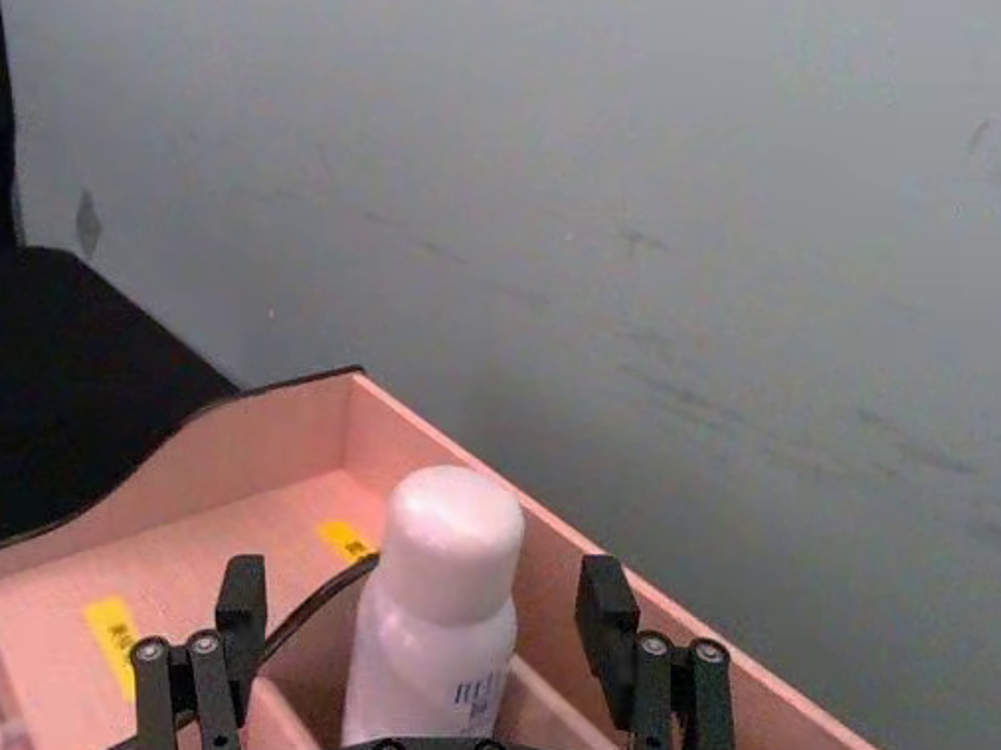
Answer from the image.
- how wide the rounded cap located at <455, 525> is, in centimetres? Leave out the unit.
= 3.4
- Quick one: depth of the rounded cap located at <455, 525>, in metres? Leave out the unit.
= 0.190
